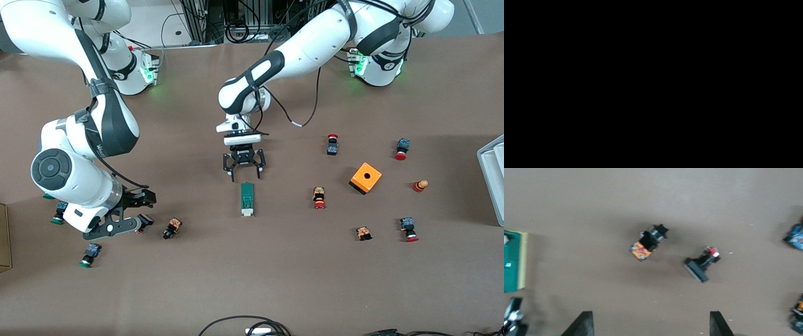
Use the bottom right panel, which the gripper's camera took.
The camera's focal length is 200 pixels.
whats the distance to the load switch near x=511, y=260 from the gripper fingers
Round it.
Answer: The fingertips are 35 centimeters from the load switch near x=511, y=260.
